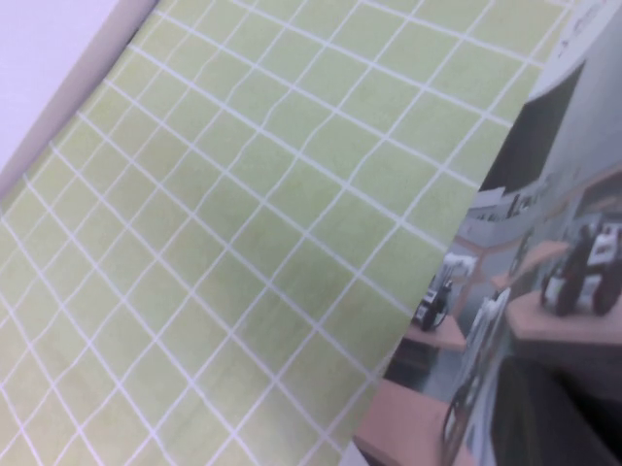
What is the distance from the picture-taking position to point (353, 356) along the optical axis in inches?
12.96

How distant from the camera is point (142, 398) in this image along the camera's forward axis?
0.386 meters

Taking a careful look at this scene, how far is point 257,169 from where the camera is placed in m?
0.401

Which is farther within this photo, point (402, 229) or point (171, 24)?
point (171, 24)

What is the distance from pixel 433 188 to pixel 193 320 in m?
0.176

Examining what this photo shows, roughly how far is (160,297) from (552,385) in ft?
1.104

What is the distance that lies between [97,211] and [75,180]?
4.5 centimetres

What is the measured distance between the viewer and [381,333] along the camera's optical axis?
12.86 inches

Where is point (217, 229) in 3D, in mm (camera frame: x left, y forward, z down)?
(62, 401, -11)

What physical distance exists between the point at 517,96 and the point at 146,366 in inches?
11.19

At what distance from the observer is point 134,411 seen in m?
0.385

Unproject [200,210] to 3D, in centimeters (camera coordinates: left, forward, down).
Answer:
(7.5, 41.3, -2.5)

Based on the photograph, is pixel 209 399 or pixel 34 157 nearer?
pixel 209 399

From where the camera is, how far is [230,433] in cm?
34.7

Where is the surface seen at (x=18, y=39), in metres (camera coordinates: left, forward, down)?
(0.302, 0.619, -0.215)

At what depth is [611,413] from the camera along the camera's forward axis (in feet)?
0.309

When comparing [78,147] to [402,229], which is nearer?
[402,229]

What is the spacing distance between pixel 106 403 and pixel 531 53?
1.125 ft

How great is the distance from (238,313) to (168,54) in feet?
0.769

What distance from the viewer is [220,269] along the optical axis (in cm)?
39.0

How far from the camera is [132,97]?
48.4cm
